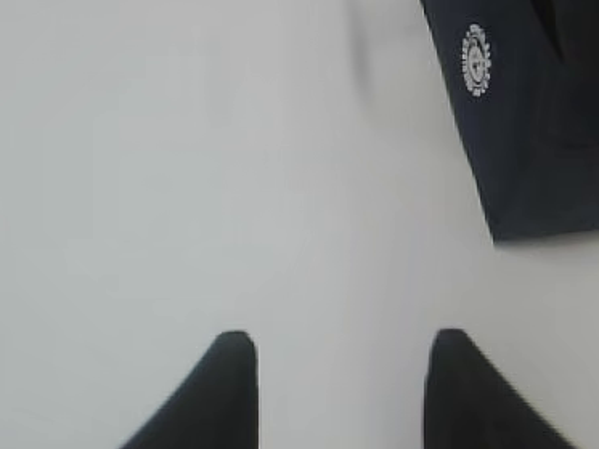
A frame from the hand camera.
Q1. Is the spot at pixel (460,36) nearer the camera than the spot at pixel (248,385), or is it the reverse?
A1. The spot at pixel (248,385).

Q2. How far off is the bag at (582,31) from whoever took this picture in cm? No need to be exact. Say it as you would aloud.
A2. Twenty-nine centimetres.

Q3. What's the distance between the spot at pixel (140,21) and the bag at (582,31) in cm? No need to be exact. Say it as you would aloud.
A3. Thirty-four centimetres.

